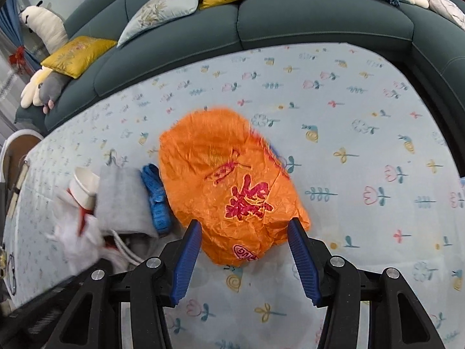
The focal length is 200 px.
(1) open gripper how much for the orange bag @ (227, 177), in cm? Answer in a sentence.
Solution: The width across the orange bag @ (227, 177) works out to 8.5 cm.
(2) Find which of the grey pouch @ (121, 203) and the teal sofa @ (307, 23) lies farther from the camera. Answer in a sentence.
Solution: In this photo, of the grey pouch @ (121, 203) and the teal sofa @ (307, 23), the more distant one is the teal sofa.
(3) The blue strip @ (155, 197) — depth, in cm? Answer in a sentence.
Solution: The distance from the camera to the blue strip @ (155, 197) is 16.2 cm.
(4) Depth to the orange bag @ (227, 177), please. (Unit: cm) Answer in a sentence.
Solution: Seen from the camera, the orange bag @ (227, 177) lies at a depth of 13.7 cm.
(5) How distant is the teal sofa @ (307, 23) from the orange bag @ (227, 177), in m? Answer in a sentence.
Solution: The teal sofa @ (307, 23) lies at a distance from the orange bag @ (227, 177) of about 0.635 m.
